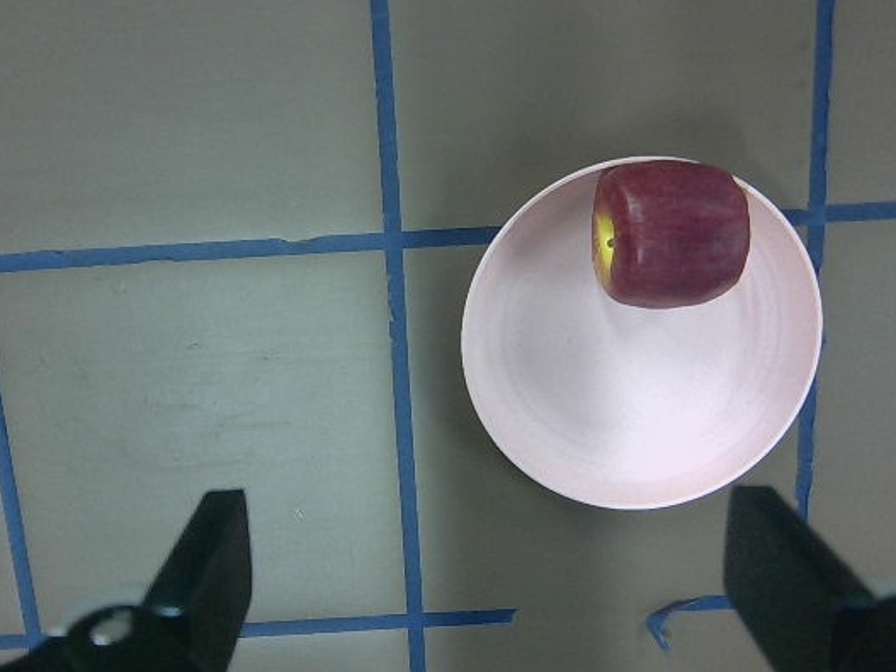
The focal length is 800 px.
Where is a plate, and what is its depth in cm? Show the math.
Pixel: (631, 409)
Endpoints: (470, 284), (810, 384)
Size in pixels = √((810 − 470)² + (384 − 284)²) = 354 px
Real size ≈ 19.7 cm
Distance = focal length × real size / size in pixels = 800 × 19.7 / 354 = 44.5 cm
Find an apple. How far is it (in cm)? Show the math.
Pixel: (670, 218)
Endpoints: (592, 233), (748, 233)
Size in pixels = 748 − 592 = 156 px
Real size ≈ 7.6 cm
Distance = focal length × real size / size in pixels = 800 × 7.6 / 156 = 39.0 cm
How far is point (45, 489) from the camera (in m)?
0.48
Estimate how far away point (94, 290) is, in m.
0.46
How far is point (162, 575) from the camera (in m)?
0.12
